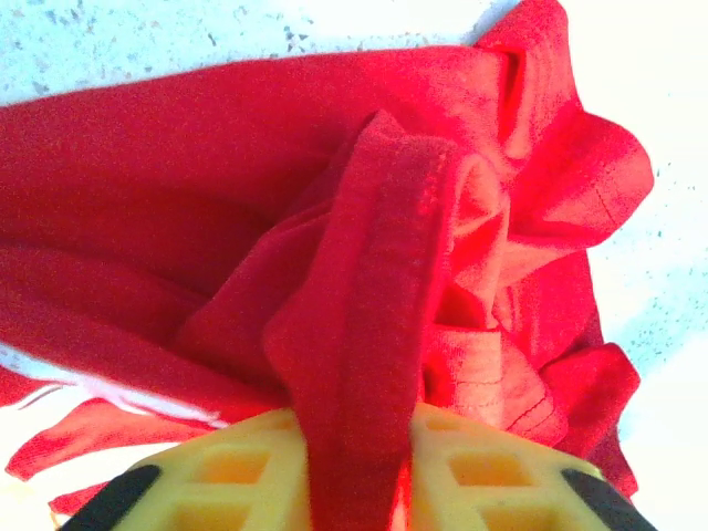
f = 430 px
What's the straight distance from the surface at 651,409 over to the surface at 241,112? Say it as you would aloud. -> Twenty-seven centimetres.
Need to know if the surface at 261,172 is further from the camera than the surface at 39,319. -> Yes.
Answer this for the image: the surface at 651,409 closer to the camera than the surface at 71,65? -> No.
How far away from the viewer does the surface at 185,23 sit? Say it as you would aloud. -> Eleven centimetres.
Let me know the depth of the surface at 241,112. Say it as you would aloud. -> Twelve centimetres.
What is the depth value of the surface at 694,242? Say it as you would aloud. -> Twenty-three centimetres.
